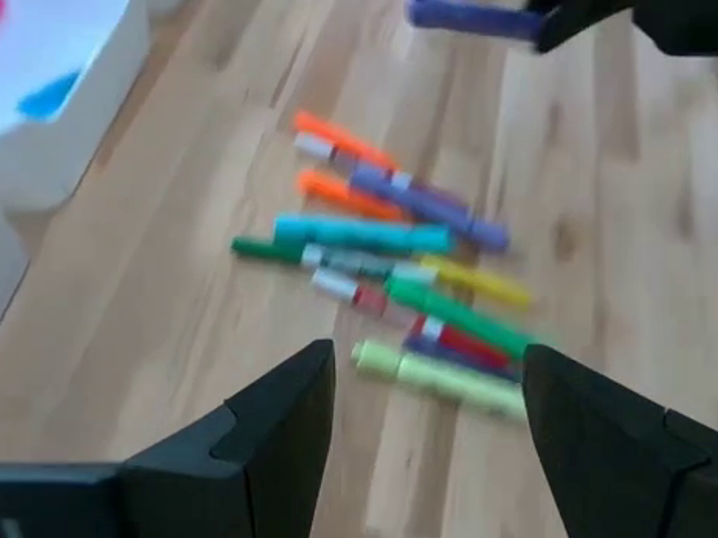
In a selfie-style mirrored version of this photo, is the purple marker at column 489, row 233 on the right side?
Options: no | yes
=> no
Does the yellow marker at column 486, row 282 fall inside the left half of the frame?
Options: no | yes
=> no
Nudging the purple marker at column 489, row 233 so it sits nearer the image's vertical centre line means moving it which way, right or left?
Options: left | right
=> left
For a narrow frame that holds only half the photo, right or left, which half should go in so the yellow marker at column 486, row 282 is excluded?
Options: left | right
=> left
